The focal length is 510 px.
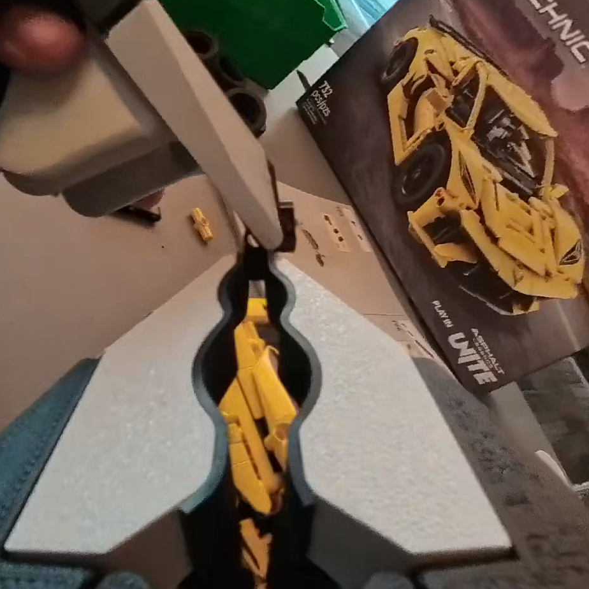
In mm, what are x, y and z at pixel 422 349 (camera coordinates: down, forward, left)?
(51, 467, -113)

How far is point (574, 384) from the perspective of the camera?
333.5 centimetres

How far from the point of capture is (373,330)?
0.104m

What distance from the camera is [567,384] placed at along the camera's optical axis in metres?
3.272

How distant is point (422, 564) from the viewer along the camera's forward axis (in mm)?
63

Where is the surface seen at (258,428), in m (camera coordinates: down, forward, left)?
(0.060, 0.227, 0.017)

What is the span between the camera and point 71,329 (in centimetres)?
24.0

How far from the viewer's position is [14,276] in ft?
0.765

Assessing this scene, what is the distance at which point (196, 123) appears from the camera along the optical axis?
126 mm

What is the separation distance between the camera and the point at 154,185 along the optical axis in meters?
0.164

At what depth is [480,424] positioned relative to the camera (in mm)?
83

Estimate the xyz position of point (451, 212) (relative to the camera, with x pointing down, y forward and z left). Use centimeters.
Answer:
(-7.7, 51.1, -14.9)
